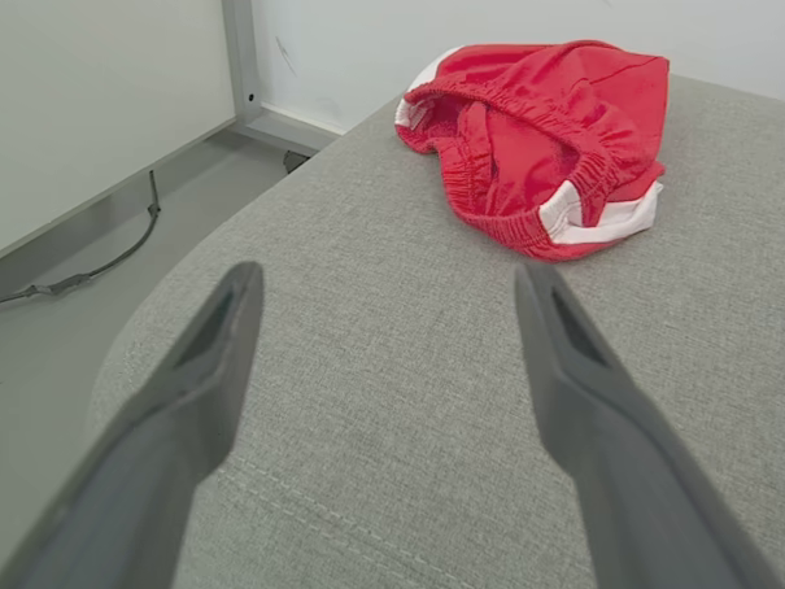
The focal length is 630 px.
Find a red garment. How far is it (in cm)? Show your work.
Position in the image: (536, 118)
Endpoints: (406, 143), (656, 155)
Size in the image = sqrt((656 - 406)^2 + (155 - 143)^2) = 250 px
Physical size: about 15.0 cm
Distance from the camera = focal length * physical size / size in the image = 630 * 15.0 / 250 = 37.8 cm
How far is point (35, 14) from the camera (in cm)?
64.9
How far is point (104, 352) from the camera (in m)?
0.715
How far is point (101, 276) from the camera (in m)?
0.813
